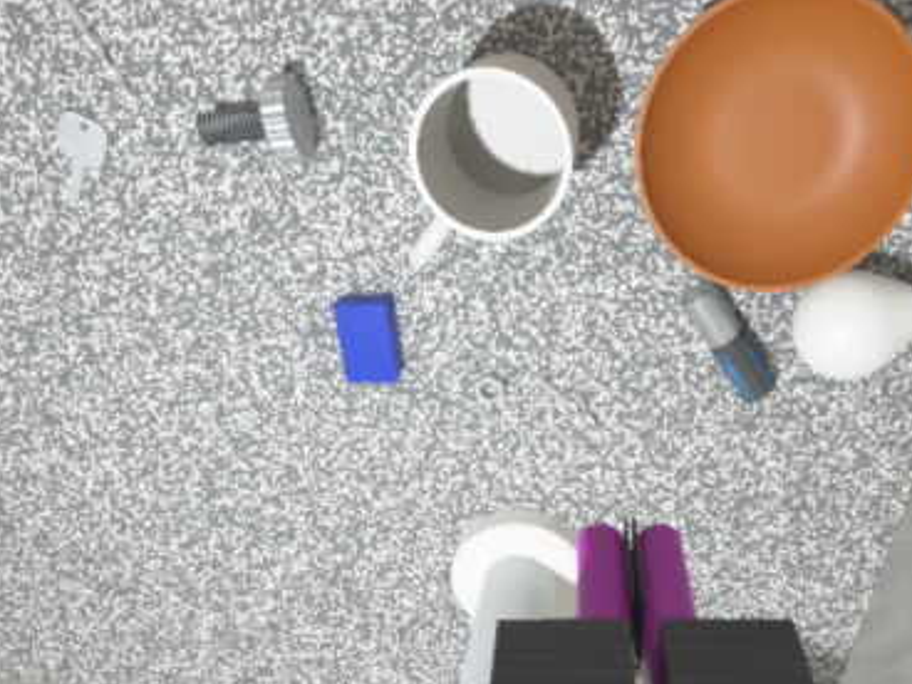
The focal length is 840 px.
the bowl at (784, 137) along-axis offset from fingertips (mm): 322
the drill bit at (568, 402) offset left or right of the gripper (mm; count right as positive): -12
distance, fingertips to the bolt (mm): 336
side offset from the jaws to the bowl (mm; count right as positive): 95
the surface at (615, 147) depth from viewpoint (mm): 427
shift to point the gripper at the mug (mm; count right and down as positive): [-50, -9]
